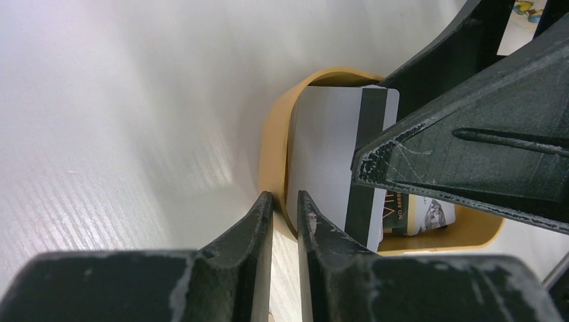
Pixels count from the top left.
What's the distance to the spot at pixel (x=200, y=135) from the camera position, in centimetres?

16.3 centimetres

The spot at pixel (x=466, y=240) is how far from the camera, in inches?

7.7 inches

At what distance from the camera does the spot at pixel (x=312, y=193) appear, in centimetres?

15.7 centimetres

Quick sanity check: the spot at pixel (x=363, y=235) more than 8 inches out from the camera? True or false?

False

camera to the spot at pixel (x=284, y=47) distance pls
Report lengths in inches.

7.3 inches

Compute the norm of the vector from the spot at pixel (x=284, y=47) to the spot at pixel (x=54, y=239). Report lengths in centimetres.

16.2 centimetres

